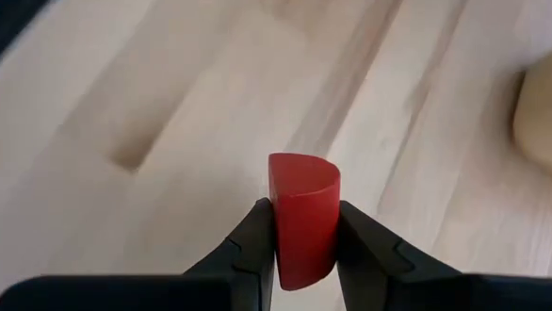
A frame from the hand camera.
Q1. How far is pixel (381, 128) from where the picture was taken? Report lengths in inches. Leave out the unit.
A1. 8.2

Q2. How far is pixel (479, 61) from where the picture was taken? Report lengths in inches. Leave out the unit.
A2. 9.4

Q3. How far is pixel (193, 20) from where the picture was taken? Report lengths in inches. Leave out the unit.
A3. 7.5

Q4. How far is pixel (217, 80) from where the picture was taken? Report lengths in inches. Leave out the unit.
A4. 7.4

